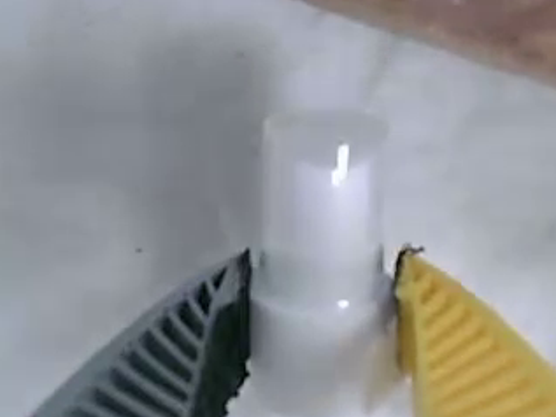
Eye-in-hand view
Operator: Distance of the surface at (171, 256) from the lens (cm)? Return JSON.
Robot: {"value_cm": 14.5}
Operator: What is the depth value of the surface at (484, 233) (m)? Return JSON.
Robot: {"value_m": 0.147}
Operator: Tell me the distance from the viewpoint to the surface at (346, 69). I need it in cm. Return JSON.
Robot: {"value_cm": 14.3}
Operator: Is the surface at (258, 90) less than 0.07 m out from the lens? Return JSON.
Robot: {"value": false}
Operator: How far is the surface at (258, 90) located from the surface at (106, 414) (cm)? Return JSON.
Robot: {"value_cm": 6.7}
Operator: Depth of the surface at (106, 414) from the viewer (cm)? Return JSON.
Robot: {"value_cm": 9.7}
